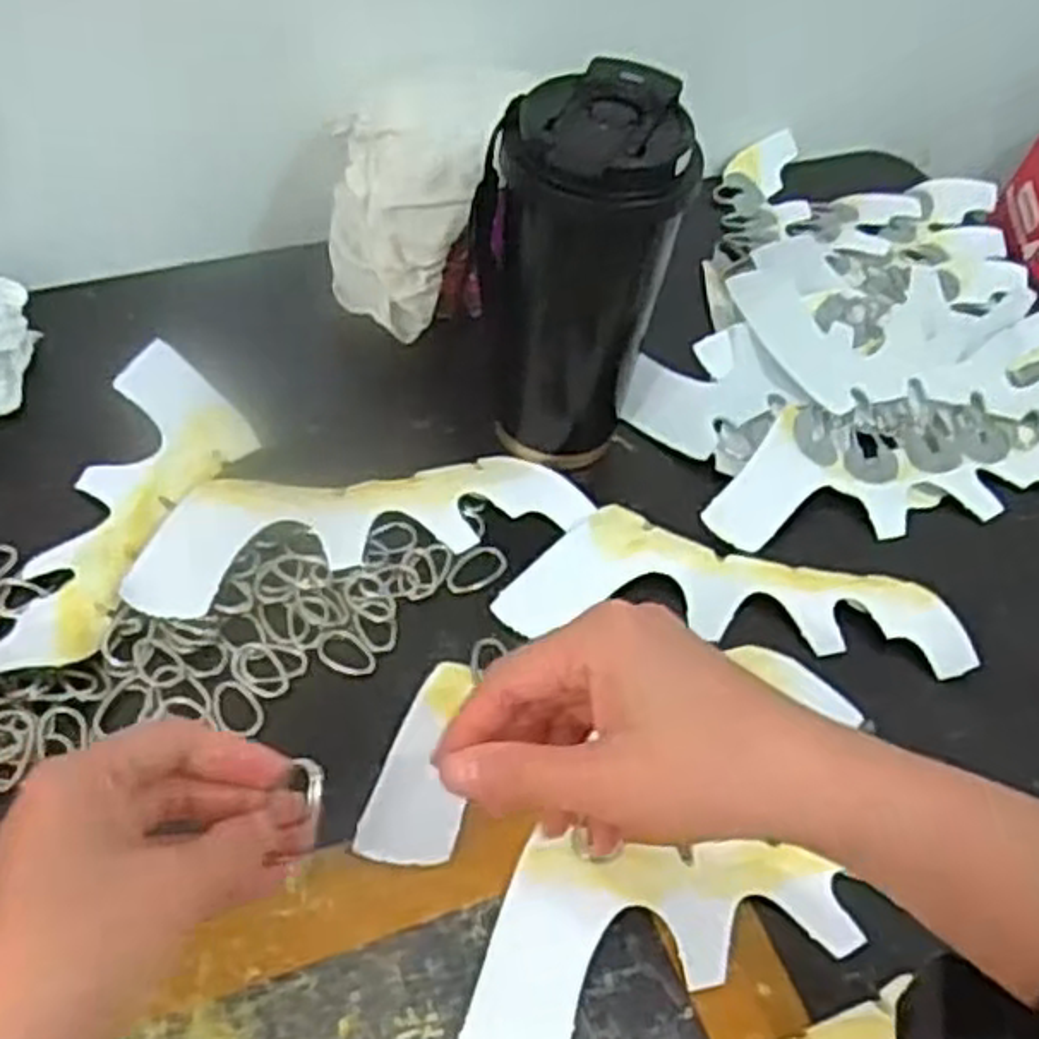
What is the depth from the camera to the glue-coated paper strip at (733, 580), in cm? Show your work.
Edges: (492, 601), (977, 653)
True size across the line of sight ≈ 24.0 cm
Size in the image = √((977 − 492)² + (653 − 601)²) = 488 px
Focal length ≈ 1080 px
Distance = focal length × true size ÷ size in the image = 1080 × 24.0 ÷ 488 = 53.1 cm
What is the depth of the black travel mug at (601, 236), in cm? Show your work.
Edges: (635, 62), (504, 446)
True size across the line of sight ≈ 19.8 cm
Size in the image = √((635 − 504)² + (446 − 62)²) = 406 px
Distance = focal length × true size ÷ size in the image = 1080 × 19.8 ÷ 406 = 52.7 cm
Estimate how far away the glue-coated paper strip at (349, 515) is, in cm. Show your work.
Edges: (119, 589), (570, 480)
True size across the line of sight ≈ 22.9 cm
Size in the image = √((570 − 119)² + (589 − 480)²) = 464 px
Distance = focal length × true size ÷ size in the image = 1080 × 22.9 ÷ 464 = 53.3 cm
